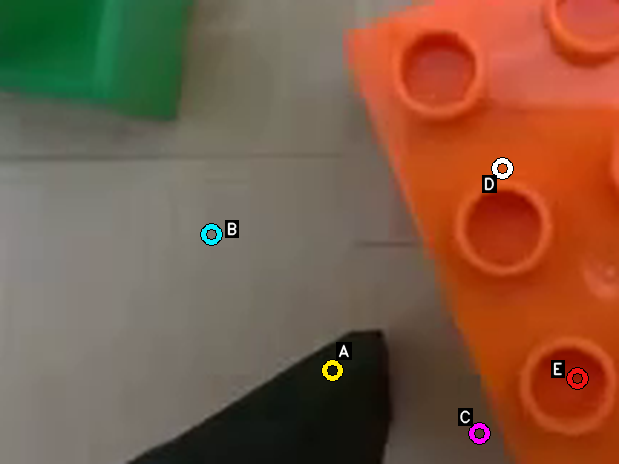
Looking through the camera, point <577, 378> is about 0.080 meters away.
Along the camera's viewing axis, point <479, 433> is 0.104 meters out.
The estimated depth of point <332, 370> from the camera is 0.094 meters.
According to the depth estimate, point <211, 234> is 0.111 meters from the camera.
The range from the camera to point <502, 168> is 0.082 meters.
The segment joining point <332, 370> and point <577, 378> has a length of 0.025 meters.
